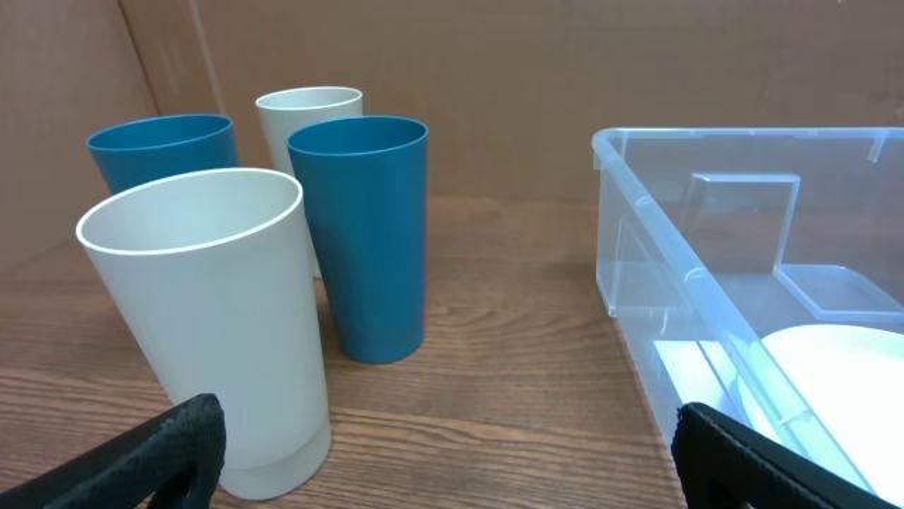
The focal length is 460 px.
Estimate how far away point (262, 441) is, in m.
0.23
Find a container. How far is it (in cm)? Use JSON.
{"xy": [752, 246], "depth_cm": 42.1}
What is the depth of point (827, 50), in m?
0.48
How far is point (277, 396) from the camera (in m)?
0.22
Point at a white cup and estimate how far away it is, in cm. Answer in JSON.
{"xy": [164, 226], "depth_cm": 23.0}
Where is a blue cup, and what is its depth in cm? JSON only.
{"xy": [359, 154], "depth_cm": 25.5}
